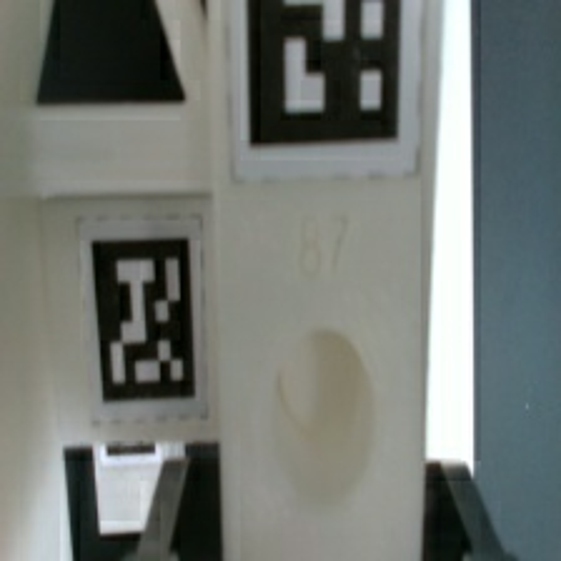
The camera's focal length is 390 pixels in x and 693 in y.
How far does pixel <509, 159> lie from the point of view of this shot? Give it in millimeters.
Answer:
Depth: 178 mm.
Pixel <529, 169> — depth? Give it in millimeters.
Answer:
Close to 179 mm.
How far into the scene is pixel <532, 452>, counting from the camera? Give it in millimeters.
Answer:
I'd estimate 200 mm.
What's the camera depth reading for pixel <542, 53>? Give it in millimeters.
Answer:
About 171 mm.
